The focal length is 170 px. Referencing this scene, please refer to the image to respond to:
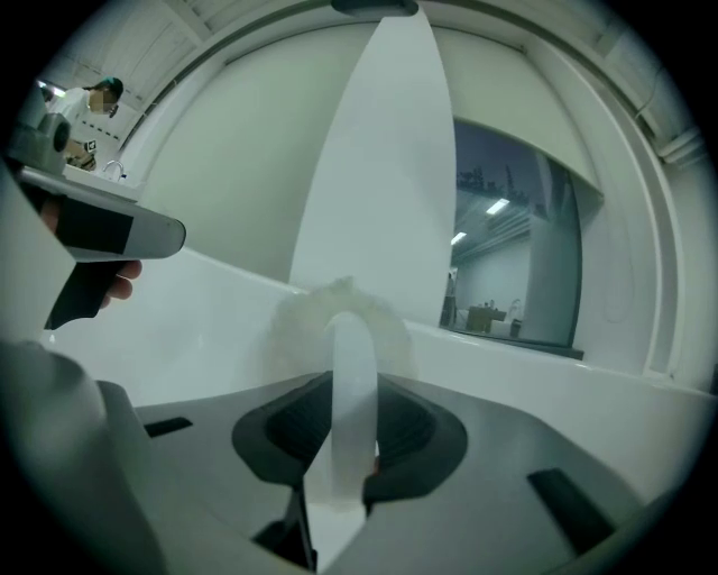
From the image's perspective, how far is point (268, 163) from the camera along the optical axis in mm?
488

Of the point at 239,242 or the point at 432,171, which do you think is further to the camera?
the point at 239,242

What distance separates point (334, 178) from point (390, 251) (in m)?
0.161

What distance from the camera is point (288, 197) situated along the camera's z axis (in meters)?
0.476

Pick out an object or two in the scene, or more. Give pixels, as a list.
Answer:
- fluffy scrubber (301,325)
- bathtub (213,303)
- white handle (352,371)

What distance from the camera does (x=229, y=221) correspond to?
0.473m

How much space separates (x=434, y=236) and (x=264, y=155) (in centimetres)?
66.6

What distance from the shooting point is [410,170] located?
0.256 metres

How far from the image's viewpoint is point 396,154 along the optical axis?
0.861ft

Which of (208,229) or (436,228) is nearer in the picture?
(436,228)

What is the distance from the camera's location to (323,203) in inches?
10.27

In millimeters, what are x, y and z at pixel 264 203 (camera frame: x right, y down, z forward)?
(-308, -258, 475)

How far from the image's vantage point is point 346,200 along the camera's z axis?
0.261 meters

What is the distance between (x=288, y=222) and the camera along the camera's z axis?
46.9 centimetres

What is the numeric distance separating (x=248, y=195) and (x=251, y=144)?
0.276 m

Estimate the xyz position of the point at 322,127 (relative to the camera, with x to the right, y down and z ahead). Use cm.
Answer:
(-13.9, -58.4, 49.3)

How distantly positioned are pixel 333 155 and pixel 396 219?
0.171 m
